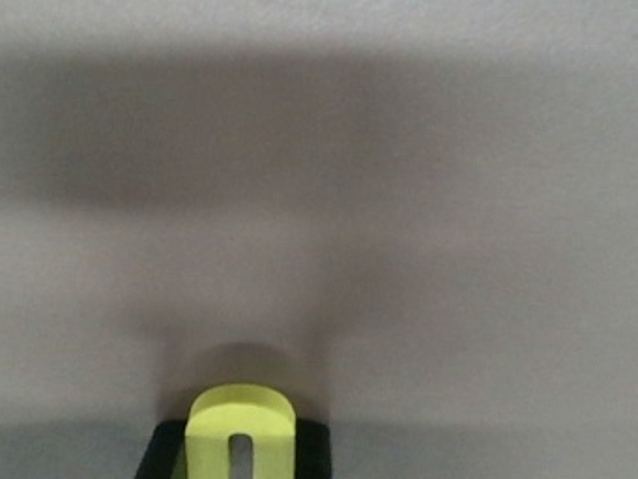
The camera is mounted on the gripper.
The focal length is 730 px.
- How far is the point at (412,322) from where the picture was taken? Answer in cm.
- approximately 15.2 centimeters
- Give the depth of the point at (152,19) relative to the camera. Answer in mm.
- approximately 130 millimeters
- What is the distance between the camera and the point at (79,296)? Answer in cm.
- approximately 14.7 centimeters
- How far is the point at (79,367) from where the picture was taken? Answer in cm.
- approximately 15.2 centimeters
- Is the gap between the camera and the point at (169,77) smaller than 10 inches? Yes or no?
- yes
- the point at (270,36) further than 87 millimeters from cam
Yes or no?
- yes
